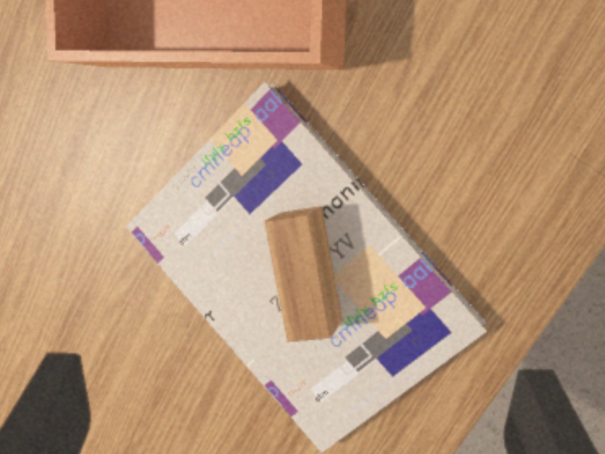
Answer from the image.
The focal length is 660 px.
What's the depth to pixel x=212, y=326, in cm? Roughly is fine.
45
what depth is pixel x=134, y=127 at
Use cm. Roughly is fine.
46
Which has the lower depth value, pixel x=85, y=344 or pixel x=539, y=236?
pixel x=539, y=236
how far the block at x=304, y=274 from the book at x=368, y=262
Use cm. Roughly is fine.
5
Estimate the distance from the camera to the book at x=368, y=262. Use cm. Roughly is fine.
42
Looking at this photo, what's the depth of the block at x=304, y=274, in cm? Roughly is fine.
39
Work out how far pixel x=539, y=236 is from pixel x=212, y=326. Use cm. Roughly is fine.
22
